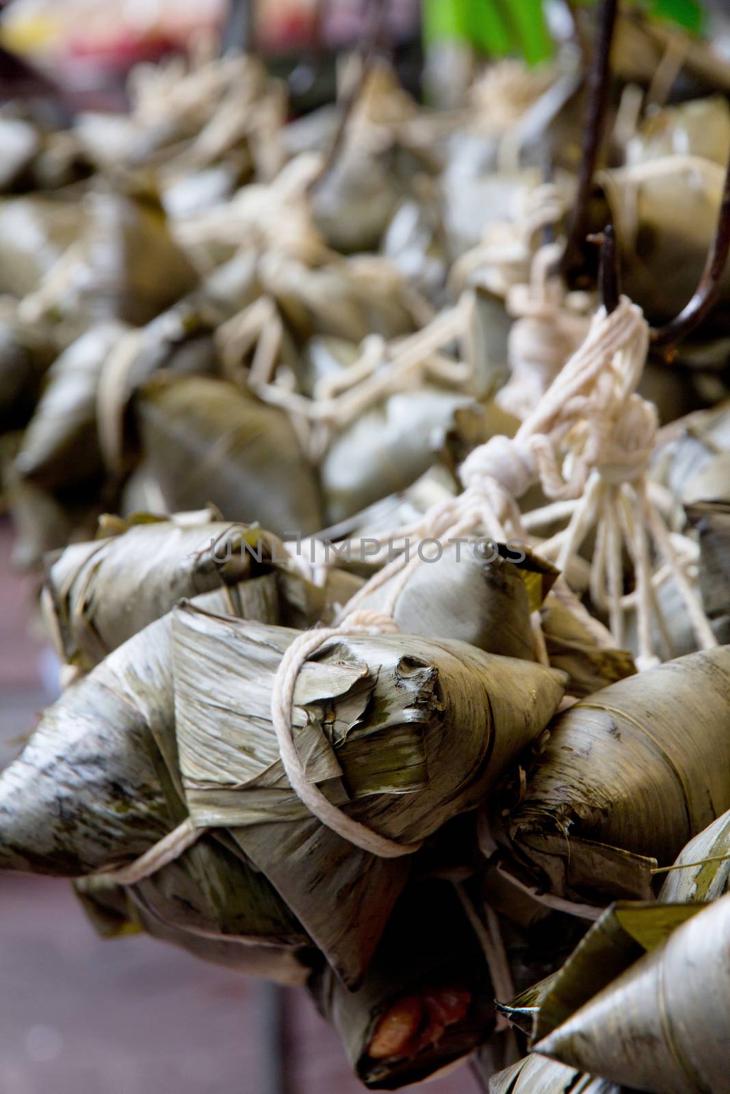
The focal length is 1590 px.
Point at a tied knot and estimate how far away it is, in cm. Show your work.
Position in the image: (629, 442)
Edge pixels: (612, 483), (646, 401)
Apparent size = √((646 − 612)² + (483 − 401)²) = 89 px
Real size ≈ 2.1 cm
Depth = focal length × real size ÷ apparent size = 1590 × 2.1 ÷ 89 = 37.5 cm
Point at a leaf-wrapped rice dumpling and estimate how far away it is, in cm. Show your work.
Position in the image: (348, 755)
Edge pixels: (184, 775), (542, 729)
Apparent size = √((542 − 184)² + (775 − 729)²) = 361 px
Real size ≈ 7.4 cm
Depth = focal length × real size ÷ apparent size = 1590 × 7.4 ÷ 361 = 32.6 cm
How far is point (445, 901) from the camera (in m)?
0.378
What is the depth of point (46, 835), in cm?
35.1
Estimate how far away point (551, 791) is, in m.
0.323
